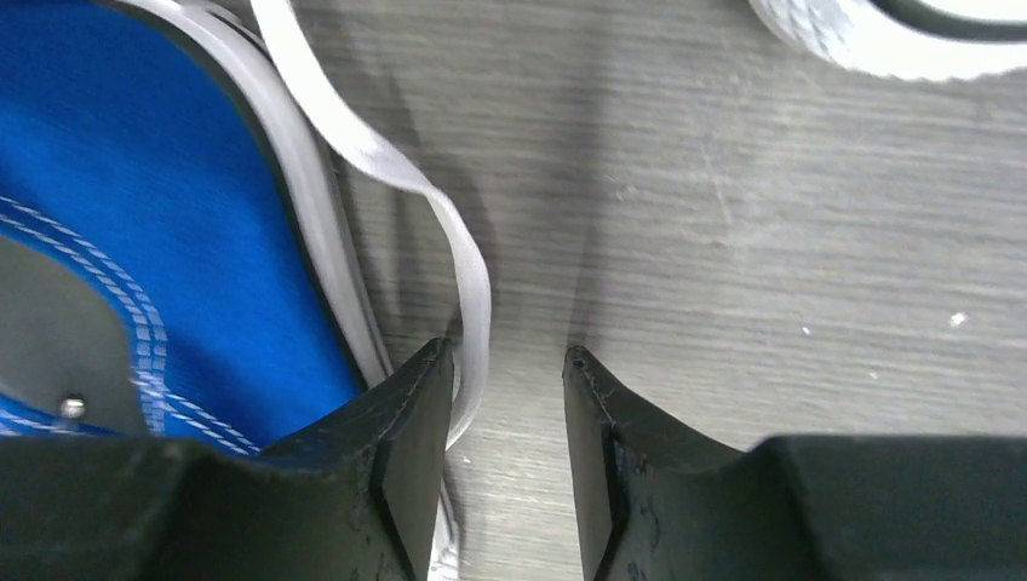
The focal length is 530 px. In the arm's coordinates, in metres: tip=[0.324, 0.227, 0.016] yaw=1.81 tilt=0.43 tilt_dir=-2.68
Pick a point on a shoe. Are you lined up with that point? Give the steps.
Shoe: at (904, 39)
Where the gripper would land: (507, 345)
Offset right in the picture ≈ 0.065 m
Offset up in the picture ≈ 0.081 m
Picture right, in the arm's axes = (cos(yaw), sin(yaw)) = (cos(1.81), sin(1.81)) = (-0.237, 0.972)
Picture up, in the arm's axes = (-sin(yaw), cos(yaw)) = (-0.972, -0.237)
Move = offset right × picture right + offset up × picture up = 0.065 × (-0.237, 0.972) + 0.081 × (-0.972, -0.237) = (-0.094, 0.044) m
Target = tip + move = (0.324, 0.227) + (-0.094, 0.044) = (0.230, 0.271) m
Distance to move = √((-0.094)² + 0.044²) = 0.104 m
Lined up (within 0.02 m)? 0.104 ≥ 0.02, so no
